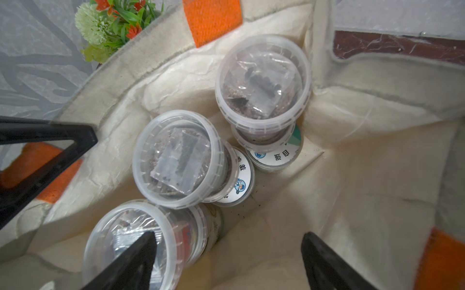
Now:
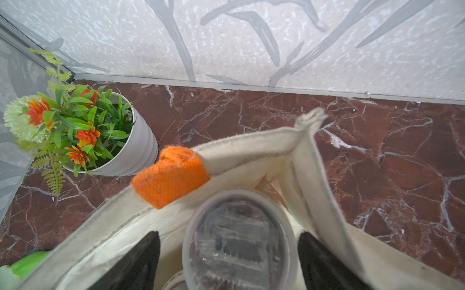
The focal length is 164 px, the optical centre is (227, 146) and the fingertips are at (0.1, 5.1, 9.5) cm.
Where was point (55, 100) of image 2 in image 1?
out of view
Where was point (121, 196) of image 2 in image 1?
[173, 12]
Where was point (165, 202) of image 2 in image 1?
[203, 40]
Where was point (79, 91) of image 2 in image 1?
out of view
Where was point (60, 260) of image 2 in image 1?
[128, 63]
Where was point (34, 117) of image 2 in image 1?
[101, 1]
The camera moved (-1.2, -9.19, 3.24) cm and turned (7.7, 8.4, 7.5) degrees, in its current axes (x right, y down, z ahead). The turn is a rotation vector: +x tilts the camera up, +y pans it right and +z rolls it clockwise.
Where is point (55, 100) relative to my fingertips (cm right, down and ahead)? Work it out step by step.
Match in image 1: out of view, so can't triangulate
Depth by eye ≈ 18.1 cm
Right of the camera ≈ -19.1 cm
Down from the camera ≈ -4.8 cm
From the fingertips = (right, down, depth) - fingertips = (-19.1, -4.8, 18.1) - (0.1, 5.1, 9.5) = (-19.2, -9.9, 8.6) cm
Between the fingers? no
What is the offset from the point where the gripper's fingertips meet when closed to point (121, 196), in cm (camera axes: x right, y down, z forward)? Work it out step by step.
Match in image 1: (173, 12)
Lens distortion: small, but non-square pixels can throw off triangulation
Depth by eye ≈ 9.1 cm
Right of the camera ≈ -5.8 cm
Down from the camera ≈ 2.6 cm
From the fingertips = (right, down, depth) - fingertips = (-5.8, 2.6, 9.1) - (0.1, 5.1, 9.5) = (-5.9, -2.5, -0.4) cm
Between the fingers? no
